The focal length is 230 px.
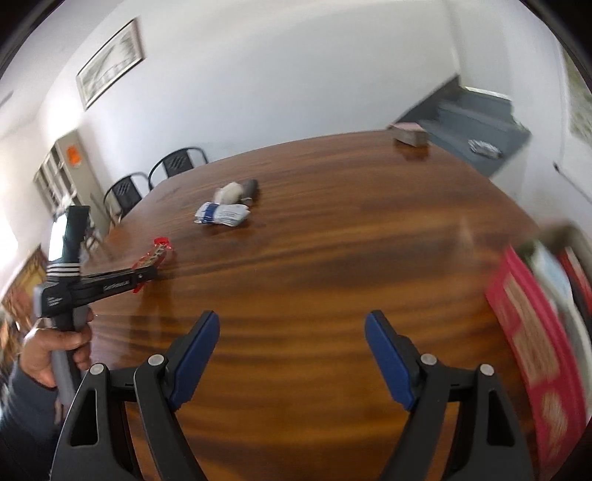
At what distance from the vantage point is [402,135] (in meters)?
0.503

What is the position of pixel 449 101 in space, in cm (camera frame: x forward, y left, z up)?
(124.8, -134.7, 128.8)

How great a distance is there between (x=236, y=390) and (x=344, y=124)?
74.34 inches

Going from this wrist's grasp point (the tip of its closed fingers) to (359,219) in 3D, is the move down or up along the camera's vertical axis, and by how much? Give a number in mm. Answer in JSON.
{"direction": "up", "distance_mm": 80}

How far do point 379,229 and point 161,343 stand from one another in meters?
0.280

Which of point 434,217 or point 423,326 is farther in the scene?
point 434,217

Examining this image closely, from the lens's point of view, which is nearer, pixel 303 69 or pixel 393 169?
pixel 393 169

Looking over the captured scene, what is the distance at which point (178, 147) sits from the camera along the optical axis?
5.909ft

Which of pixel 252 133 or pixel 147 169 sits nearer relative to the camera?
pixel 252 133

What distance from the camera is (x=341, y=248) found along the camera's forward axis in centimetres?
25.1

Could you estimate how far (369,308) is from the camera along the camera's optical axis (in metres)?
0.184

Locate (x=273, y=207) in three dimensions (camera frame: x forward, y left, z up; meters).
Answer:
(0.359, 0.027, 0.073)

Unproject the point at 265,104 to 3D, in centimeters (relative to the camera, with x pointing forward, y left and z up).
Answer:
(153.3, 20.1, 118.4)

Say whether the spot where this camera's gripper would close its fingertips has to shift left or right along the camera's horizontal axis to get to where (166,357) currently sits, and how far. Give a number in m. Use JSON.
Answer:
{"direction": "left", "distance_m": 0.049}

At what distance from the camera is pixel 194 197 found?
0.502m

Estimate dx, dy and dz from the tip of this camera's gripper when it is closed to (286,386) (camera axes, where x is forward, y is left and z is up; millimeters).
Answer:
(18, 4, -62)

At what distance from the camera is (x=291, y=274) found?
0.236 metres

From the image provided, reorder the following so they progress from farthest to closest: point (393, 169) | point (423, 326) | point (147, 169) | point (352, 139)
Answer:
point (147, 169) → point (352, 139) → point (393, 169) → point (423, 326)

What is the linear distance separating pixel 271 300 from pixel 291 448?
13.7 cm

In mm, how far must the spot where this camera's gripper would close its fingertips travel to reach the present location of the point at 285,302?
82

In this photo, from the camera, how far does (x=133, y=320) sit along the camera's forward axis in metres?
0.231

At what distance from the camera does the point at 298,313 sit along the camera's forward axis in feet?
0.645

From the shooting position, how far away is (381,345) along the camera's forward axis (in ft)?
0.295

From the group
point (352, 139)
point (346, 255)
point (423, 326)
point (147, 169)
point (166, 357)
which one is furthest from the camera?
point (147, 169)

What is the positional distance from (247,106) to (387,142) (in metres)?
1.484

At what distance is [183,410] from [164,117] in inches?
90.65

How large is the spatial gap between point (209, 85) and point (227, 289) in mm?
1956
